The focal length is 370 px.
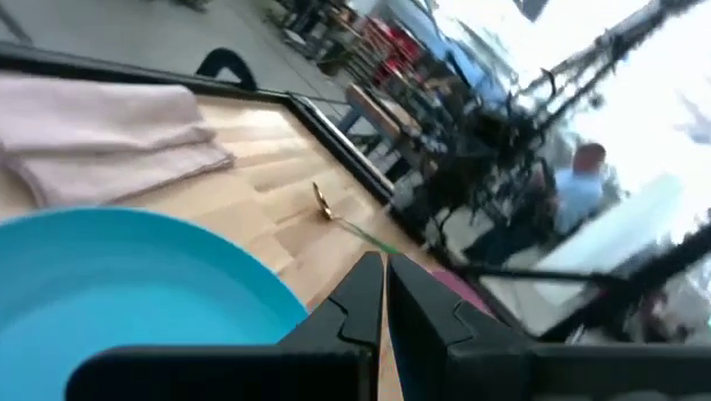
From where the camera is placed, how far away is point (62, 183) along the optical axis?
10.56 inches

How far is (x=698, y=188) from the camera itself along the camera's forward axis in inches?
124.29

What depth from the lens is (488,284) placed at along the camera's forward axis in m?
0.814

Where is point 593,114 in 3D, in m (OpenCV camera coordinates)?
(2.156, -0.777, 3.357)

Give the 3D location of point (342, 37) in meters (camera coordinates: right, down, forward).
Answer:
(-0.150, -1.866, 4.289)

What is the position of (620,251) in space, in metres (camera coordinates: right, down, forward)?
(2.478, 0.479, 3.432)

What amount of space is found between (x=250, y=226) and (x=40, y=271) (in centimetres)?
20.5

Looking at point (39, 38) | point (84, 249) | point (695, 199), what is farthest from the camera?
point (695, 199)

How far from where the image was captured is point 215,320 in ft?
0.926

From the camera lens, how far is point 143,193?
328mm

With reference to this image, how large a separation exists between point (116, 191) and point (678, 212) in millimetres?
4237

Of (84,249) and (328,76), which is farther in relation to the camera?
(328,76)

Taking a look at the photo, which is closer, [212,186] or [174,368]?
[174,368]

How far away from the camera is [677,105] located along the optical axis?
10.200 feet

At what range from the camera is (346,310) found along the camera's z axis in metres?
0.068

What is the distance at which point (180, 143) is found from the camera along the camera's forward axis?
41.3 centimetres

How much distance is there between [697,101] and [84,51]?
14.332 ft

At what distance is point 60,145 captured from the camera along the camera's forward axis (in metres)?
0.282

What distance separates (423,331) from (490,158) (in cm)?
55.8

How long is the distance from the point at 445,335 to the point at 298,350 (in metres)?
0.034

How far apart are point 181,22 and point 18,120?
3.289 metres

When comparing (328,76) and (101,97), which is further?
(328,76)

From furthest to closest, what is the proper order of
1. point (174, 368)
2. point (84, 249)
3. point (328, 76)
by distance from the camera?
point (328, 76), point (84, 249), point (174, 368)
